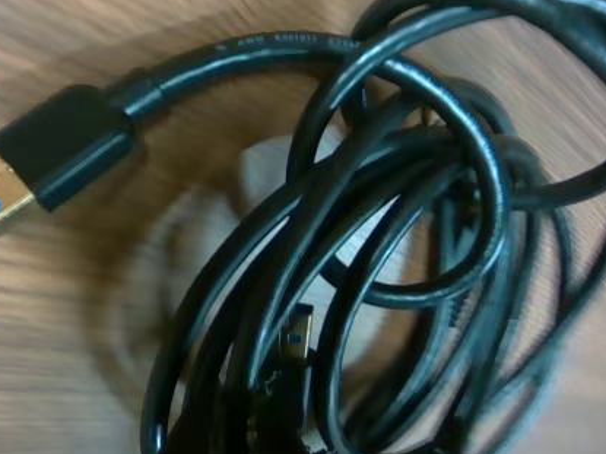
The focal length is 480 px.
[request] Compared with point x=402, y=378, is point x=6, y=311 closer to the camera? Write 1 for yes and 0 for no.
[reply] 1
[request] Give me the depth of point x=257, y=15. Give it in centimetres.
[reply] 9.8
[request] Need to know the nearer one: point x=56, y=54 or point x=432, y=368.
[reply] point x=56, y=54
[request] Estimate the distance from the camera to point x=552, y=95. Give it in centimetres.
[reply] 17.0
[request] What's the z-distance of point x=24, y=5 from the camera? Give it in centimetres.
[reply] 7.2
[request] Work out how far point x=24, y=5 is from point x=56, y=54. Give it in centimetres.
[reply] 0.9
